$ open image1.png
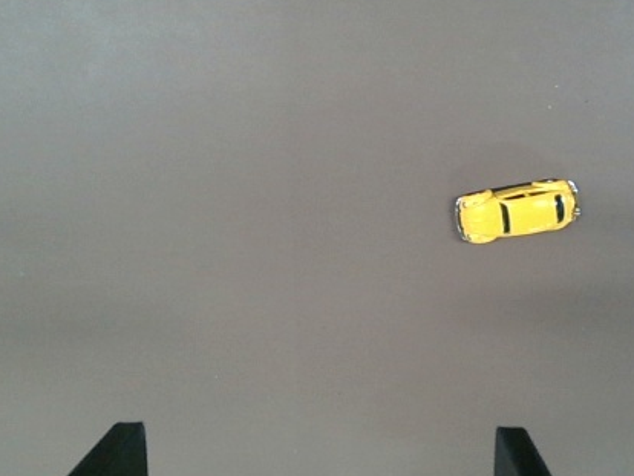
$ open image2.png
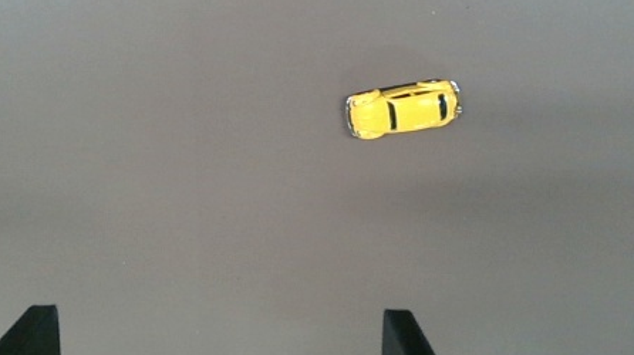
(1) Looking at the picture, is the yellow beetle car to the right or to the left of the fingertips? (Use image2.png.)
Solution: Right.
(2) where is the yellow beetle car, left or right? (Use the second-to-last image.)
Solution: Right.
